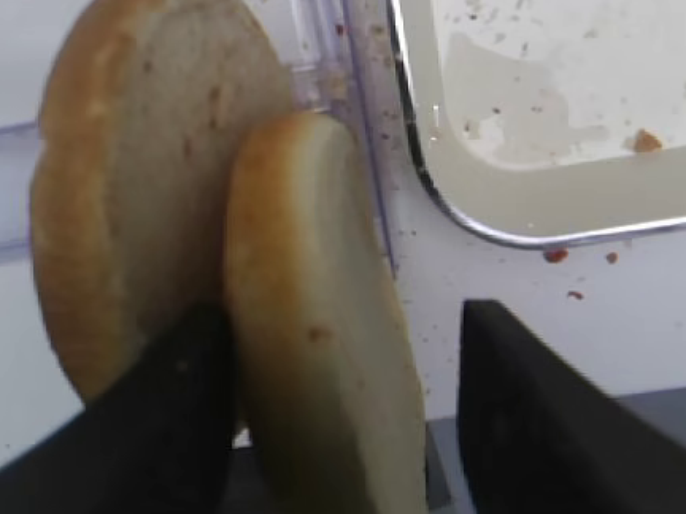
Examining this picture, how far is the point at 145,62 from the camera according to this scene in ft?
0.347

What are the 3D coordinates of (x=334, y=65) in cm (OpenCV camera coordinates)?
(-0.2, -4.6, 18.4)

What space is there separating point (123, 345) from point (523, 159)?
120 millimetres

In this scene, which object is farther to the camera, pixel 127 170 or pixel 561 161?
pixel 561 161

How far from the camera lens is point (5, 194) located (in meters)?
0.200

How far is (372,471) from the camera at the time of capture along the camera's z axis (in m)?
0.119

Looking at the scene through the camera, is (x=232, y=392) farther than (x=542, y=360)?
Yes

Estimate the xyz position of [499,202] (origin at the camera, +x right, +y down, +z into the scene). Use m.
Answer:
(0.037, -0.013, 0.184)

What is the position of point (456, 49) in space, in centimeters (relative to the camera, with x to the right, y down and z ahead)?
(2.7, -4.9, 18.1)

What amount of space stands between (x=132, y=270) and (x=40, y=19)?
107mm

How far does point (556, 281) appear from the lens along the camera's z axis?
0.681 feet

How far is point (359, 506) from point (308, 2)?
11.4 centimetres

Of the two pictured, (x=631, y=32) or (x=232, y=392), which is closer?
(x=232, y=392)

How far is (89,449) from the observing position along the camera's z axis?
7.9 centimetres

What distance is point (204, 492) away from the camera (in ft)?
0.343

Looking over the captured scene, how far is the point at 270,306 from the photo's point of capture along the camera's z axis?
0.341ft

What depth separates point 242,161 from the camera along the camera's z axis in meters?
0.111

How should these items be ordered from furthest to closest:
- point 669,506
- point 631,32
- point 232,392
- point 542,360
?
1. point 631,32
2. point 232,392
3. point 542,360
4. point 669,506

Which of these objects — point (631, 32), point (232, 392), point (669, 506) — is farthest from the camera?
point (631, 32)

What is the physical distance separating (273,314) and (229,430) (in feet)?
0.080

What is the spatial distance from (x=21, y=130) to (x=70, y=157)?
107 millimetres

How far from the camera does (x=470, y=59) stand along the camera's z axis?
0.182 meters

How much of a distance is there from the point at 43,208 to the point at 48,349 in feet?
0.433
